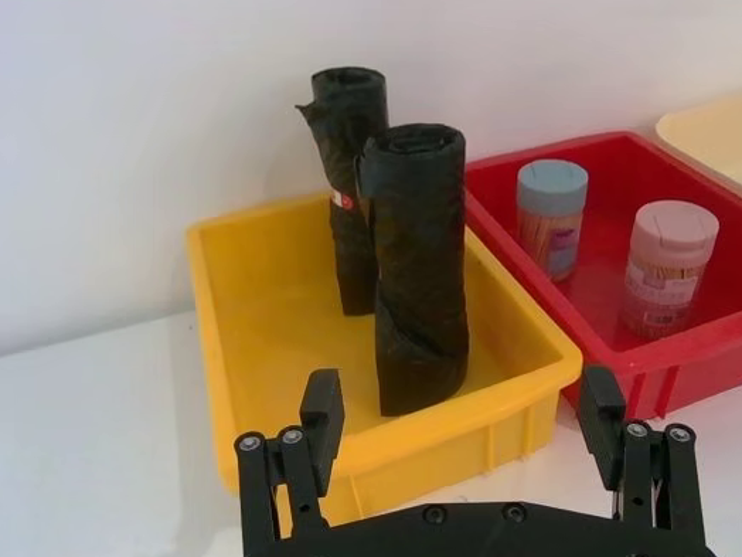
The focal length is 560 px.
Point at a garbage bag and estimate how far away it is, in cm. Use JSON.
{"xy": [346, 114], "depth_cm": 32.9}
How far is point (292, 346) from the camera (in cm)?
40.1
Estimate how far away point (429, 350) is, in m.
0.324
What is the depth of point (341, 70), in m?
0.349
